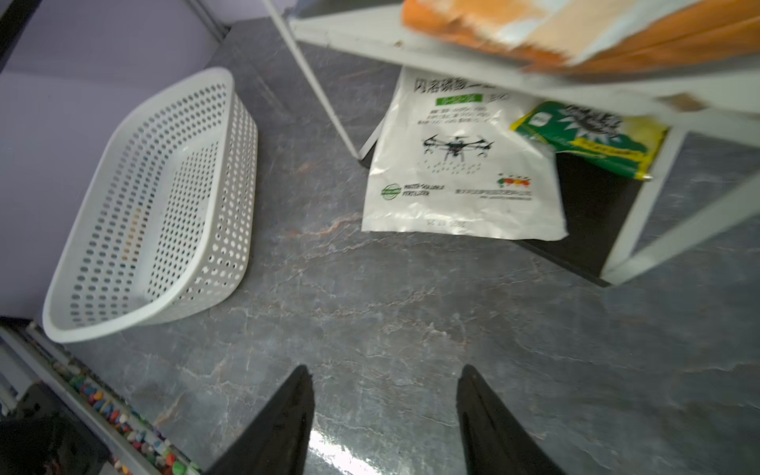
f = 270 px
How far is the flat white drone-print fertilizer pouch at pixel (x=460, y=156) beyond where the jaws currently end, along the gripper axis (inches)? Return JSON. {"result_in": 9.2}
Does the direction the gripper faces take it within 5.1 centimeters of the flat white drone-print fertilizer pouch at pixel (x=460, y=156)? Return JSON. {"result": false}
